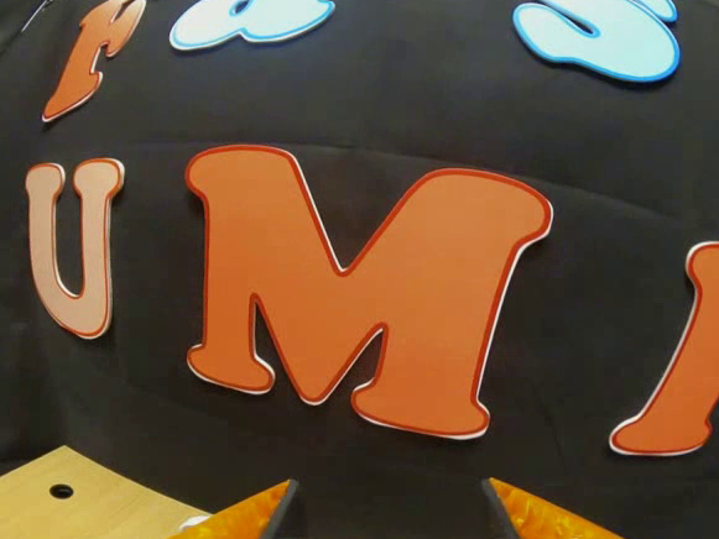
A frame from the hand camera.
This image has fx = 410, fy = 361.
**The point at (156, 450) nearer to the lens than the point at (562, 216)? True or false?**
False

**What's the distance to the point at (474, 490) from the camera position?**
38.1 cm

**Work out whether the point at (604, 202) or the point at (191, 276) is the more distant one.**
The point at (191, 276)

**Which has the lower depth value, the point at (100, 451) or the point at (361, 511)?**
The point at (361, 511)

**Quick check: how far is the point at (156, 450) from the point at (474, 490)?**
48.7 cm

